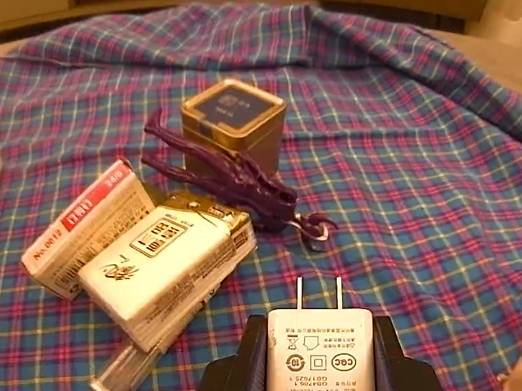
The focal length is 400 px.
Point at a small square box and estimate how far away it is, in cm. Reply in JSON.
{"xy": [232, 117], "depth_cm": 21.1}
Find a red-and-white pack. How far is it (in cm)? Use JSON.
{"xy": [117, 199], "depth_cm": 16.5}
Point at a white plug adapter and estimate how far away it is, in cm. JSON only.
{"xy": [319, 351], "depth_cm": 10.6}
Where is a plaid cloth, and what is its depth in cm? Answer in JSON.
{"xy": [482, 231], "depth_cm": 24.4}
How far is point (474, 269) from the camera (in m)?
0.220
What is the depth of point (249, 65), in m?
0.333
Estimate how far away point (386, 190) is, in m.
0.263
